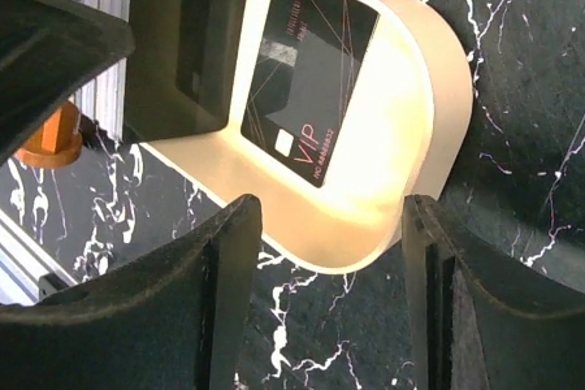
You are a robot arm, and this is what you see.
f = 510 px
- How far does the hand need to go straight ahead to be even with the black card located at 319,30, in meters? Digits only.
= 0.09
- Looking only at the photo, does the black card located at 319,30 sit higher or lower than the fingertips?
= higher
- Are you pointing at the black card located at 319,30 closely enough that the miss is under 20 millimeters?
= yes
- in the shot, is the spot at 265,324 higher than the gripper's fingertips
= no
